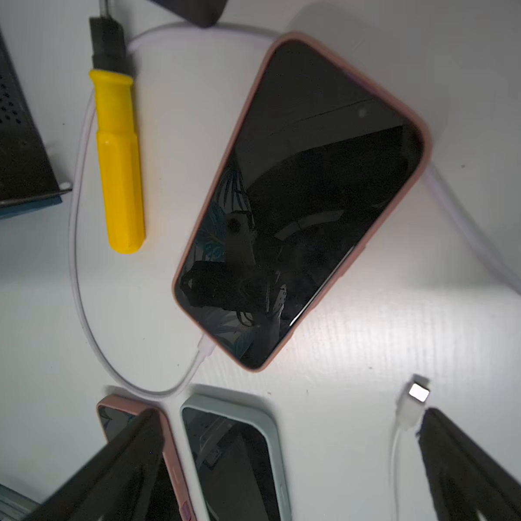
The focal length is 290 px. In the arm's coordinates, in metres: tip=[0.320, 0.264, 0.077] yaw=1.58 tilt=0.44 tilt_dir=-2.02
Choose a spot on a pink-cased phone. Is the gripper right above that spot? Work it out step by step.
Pink-cased phone: pixel (129, 406)
Where the gripper would land: (340, 326)
Offset right in the picture ≈ -0.172 m
Offset up in the picture ≈ -0.104 m
Picture right, in the arm's axes = (cos(yaw), sin(yaw)) = (cos(1.58), sin(1.58)) = (-0.009, 1.000)
Picture up, in the arm's axes = (-sin(yaw), cos(yaw)) = (-1.000, -0.009)
Move = offset right × picture right + offset up × picture up = -0.172 × (-0.009, 1.000) + (-0.104) × (-1.000, -0.009) = (0.106, -0.171) m
Goal = tip + move = (0.320, 0.264) + (0.106, -0.171) = (0.426, 0.093) m
Length of the move = √(0.106² + (-0.171)²) = 0.201 m
Lined up (within 0.02 m)? 0.201 ≥ 0.02, so no
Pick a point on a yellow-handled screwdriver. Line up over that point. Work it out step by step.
Yellow-handled screwdriver: pixel (117, 142)
Where the gripper would land: (340, 326)
Offset right in the picture ≈ -0.121 m
Offset up in the picture ≈ 0.086 m
Picture right, in the arm's axes = (cos(yaw), sin(yaw)) = (cos(1.58), sin(1.58)) = (-0.009, 1.000)
Picture up, in the arm's axes = (-sin(yaw), cos(yaw)) = (-1.000, -0.009)
Move = offset right × picture right + offset up × picture up = -0.121 × (-0.009, 1.000) + 0.086 × (-1.000, -0.009) = (-0.085, -0.122) m
Goal = tip + move = (0.320, 0.264) + (-0.085, -0.122) = (0.235, 0.142) m
Length of the move = √((-0.085)² + (-0.122)²) = 0.149 m
Lined up before the move (within 0.02 m)? 0.149 ≥ 0.02, so no
